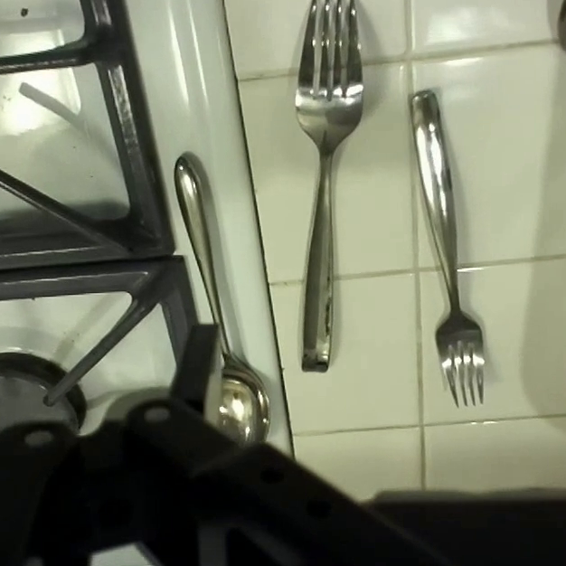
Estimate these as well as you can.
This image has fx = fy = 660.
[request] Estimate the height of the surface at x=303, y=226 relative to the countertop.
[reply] 0.0 cm
